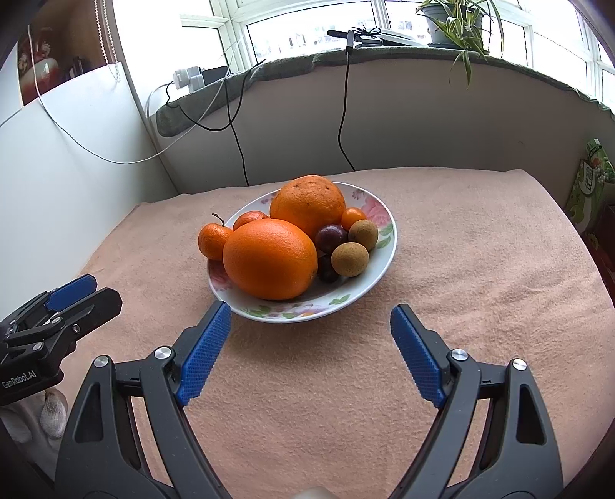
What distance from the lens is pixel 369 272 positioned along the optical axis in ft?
0.561

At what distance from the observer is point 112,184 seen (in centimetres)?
39.0

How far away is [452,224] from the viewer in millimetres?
219

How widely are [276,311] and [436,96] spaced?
1.467ft

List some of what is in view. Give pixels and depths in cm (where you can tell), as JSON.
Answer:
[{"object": "green box", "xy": [587, 180]}, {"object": "floral white plate", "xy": [378, 251], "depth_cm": 18.6}]

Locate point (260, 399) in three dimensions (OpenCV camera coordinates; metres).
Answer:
(-0.034, 0.109, 0.135)

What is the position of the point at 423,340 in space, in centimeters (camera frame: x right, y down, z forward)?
(4.5, 3.8, 7.9)

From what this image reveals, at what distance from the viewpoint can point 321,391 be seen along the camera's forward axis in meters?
0.134

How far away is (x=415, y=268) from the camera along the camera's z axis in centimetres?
19.2

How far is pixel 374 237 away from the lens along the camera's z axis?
0.607 ft

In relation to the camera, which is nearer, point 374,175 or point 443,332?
point 443,332

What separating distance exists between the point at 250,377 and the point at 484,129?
556 mm

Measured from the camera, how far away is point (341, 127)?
393mm

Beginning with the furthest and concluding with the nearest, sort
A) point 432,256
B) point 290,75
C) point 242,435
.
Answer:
point 290,75 → point 432,256 → point 242,435

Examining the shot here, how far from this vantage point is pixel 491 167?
39.1 centimetres

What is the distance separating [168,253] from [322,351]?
0.844 feet

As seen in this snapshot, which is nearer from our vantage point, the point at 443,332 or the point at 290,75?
the point at 443,332

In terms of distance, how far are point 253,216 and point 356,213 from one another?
96mm
